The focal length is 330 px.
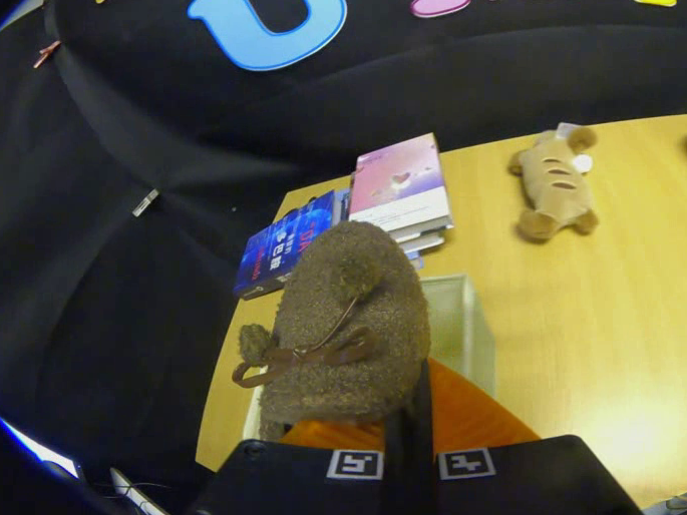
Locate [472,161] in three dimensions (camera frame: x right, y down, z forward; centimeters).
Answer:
(26.0, -22.6, 61.0)

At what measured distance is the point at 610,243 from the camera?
350 millimetres

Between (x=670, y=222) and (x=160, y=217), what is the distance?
114.3cm

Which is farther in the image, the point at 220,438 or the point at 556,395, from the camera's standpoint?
the point at 220,438

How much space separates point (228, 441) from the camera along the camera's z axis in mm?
486

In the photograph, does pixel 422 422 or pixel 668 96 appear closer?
pixel 422 422

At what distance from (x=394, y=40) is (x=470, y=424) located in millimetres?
682

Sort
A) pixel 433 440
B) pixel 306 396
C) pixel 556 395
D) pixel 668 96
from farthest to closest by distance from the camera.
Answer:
pixel 668 96
pixel 556 395
pixel 306 396
pixel 433 440

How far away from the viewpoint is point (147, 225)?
80.9cm

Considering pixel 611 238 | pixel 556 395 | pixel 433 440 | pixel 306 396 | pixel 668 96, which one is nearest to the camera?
pixel 433 440

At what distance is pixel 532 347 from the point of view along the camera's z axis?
34.2cm

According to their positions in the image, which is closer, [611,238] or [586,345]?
[586,345]

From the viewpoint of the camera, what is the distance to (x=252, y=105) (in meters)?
0.673

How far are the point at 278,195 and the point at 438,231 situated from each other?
0.597 metres

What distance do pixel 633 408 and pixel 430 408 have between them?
331mm

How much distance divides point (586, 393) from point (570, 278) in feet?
0.597

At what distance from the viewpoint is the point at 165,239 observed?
2.781 ft

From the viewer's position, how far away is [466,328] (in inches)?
9.21

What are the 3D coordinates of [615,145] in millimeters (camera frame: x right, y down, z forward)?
(507, -242, 431)

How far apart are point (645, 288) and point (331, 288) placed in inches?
16.23

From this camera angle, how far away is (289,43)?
1.739 ft

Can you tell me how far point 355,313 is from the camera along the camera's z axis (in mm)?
128

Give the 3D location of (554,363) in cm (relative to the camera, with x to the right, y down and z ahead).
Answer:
(23.9, 15.2, 31.3)
